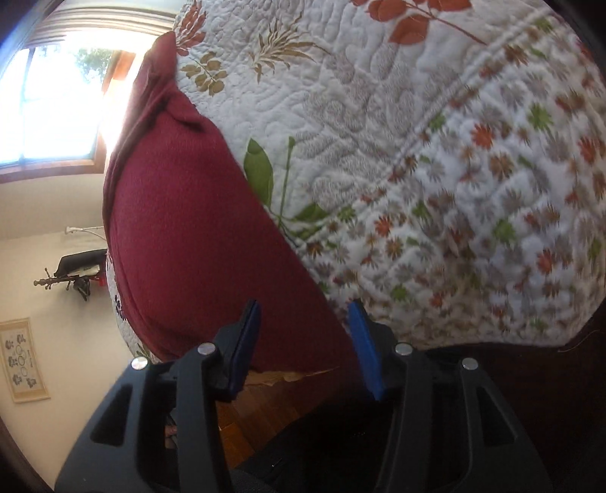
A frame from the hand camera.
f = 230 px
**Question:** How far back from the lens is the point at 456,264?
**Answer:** 11.5cm

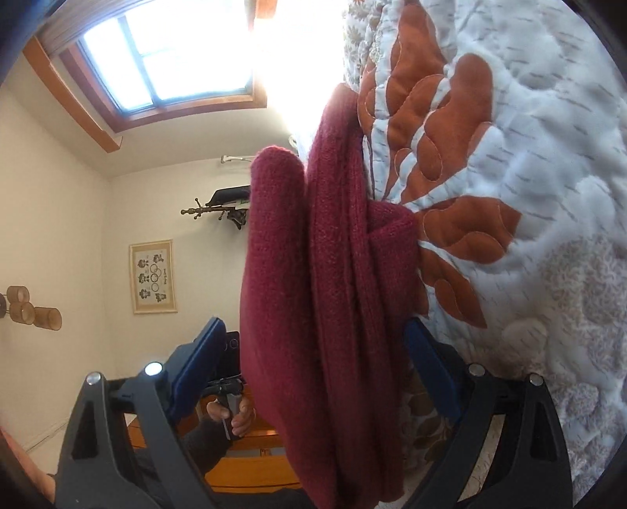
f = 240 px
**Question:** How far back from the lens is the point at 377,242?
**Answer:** 10.2cm

